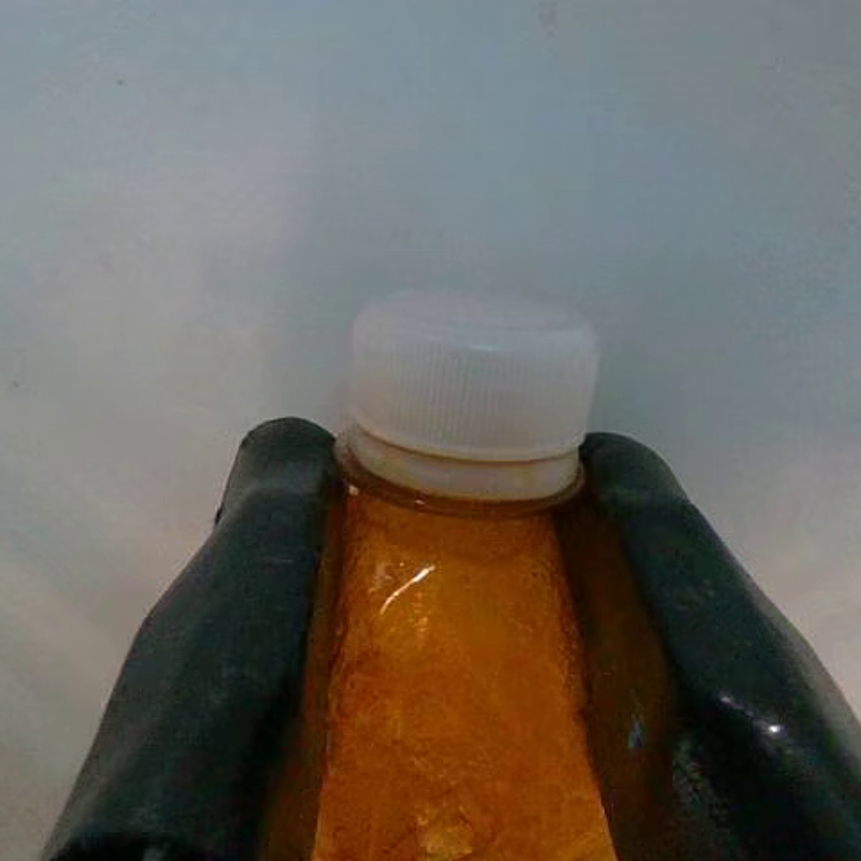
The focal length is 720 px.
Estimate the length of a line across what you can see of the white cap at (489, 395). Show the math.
Physical span: about 2.8 cm
Opposite edges: (349, 390), (591, 399)
Span in pixels = sqrt((591 - 349)^2 + (399 - 390)^2) = 242 px
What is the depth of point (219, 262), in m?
0.097
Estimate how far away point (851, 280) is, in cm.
9.0
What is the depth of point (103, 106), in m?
0.092
